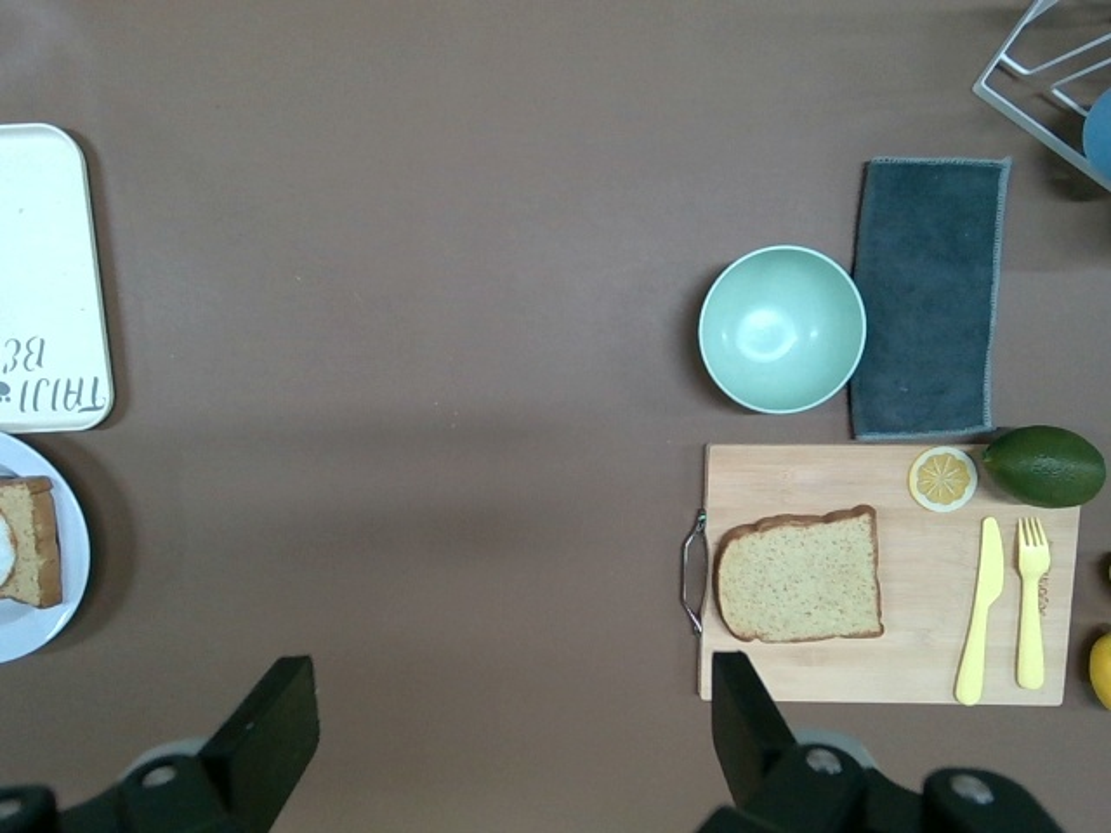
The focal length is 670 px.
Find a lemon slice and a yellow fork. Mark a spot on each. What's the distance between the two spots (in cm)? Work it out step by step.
Lemon slice: pixel (943, 481), depth ≈ 58.4 cm
Yellow fork: pixel (1032, 537), depth ≈ 58.6 cm
Offset in the image plane ≈ 9.4 cm
Depth offset = 58.6 - 58.4 = 0.2 cm
Total distance = √(offset in the image plane² + depth offset²) = √(9.4² + 0.2²) = 9.4 cm
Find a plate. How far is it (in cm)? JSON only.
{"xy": [28, 625], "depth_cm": 59.8}
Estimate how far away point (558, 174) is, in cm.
57.8
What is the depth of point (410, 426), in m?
0.604
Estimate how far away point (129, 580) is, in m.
0.626
